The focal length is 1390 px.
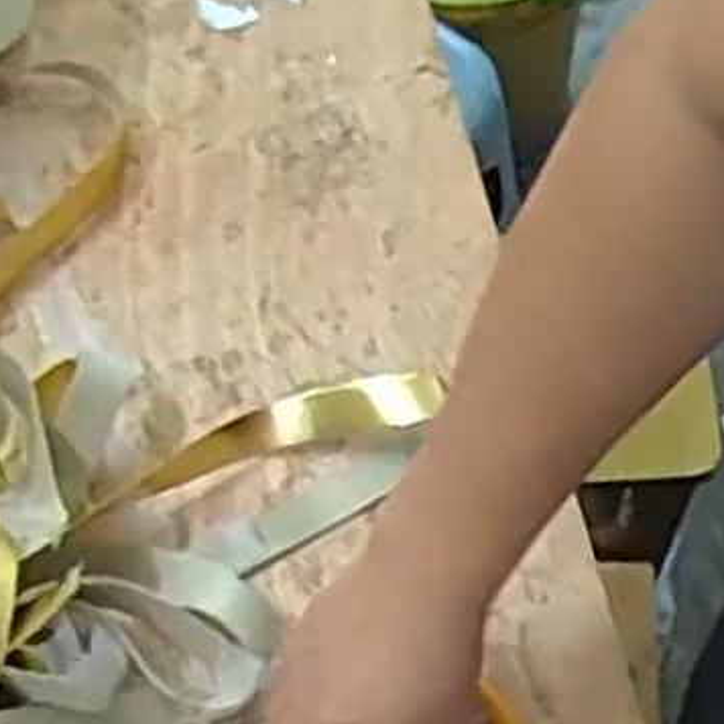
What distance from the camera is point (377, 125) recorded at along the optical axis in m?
0.783

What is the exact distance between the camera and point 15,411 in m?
0.700

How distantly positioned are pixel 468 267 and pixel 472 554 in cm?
25.4

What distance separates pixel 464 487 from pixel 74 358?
0.915ft

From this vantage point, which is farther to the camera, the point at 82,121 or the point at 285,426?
the point at 82,121

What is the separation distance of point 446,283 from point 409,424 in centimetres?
9.2

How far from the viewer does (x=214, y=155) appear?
784 millimetres

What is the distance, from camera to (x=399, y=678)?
1.754 ft

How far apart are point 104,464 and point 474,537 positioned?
0.819 feet

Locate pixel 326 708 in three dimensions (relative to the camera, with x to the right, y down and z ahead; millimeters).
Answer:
(-14, 138, 550)

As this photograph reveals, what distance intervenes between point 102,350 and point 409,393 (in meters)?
0.159

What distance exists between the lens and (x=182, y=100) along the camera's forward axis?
0.797 metres

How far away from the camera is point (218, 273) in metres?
0.744

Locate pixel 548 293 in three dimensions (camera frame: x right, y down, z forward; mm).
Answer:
(60, -22, 446)

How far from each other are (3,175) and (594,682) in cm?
41.6

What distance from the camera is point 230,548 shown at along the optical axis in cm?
67.2

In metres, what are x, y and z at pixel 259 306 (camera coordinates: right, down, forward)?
(-0.051, -0.028, 0.730)

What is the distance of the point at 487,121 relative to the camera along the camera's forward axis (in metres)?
1.350

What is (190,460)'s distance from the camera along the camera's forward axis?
0.677 metres

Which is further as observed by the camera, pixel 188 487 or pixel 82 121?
pixel 82 121
